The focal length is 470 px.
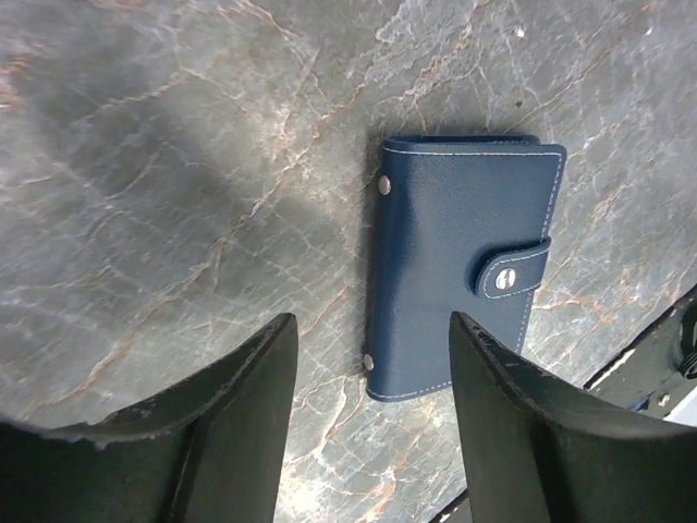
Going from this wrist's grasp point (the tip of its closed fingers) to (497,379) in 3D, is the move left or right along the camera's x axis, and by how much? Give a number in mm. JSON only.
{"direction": "right", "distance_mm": 21}

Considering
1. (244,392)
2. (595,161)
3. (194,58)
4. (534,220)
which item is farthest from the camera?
(595,161)

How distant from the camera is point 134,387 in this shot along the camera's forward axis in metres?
0.156

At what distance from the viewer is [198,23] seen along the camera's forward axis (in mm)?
126

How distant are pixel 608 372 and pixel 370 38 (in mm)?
270

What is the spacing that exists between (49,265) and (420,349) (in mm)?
128

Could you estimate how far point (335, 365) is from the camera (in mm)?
192

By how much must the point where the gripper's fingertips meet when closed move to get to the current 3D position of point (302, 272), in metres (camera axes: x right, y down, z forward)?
(-0.024, -0.015, 0.019)

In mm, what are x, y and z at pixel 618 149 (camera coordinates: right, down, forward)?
(132, -55, 222)

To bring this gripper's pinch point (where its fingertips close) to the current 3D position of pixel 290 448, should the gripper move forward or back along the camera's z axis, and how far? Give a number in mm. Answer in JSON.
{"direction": "forward", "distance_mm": 49}

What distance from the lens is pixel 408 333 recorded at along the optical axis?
0.599ft

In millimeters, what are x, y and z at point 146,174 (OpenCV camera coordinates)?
(-56, -24, 134)

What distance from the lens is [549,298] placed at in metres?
0.241

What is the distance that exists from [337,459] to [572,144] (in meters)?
0.178

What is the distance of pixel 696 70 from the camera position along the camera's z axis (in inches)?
8.92

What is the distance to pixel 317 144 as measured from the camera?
153mm

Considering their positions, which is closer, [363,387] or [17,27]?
[17,27]

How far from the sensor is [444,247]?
0.172 meters

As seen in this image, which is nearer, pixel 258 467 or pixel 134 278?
pixel 258 467

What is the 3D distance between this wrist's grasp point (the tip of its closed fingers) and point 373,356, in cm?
4.2

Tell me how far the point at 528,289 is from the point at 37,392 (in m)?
0.178

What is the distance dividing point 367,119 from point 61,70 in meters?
0.085

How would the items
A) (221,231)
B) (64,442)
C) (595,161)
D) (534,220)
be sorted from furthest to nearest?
(595,161), (534,220), (221,231), (64,442)

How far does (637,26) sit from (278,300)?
193 millimetres

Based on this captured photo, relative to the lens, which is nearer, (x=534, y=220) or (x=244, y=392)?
(x=244, y=392)

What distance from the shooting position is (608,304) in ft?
0.889

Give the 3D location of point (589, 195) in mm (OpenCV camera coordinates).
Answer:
(119, -33, 225)
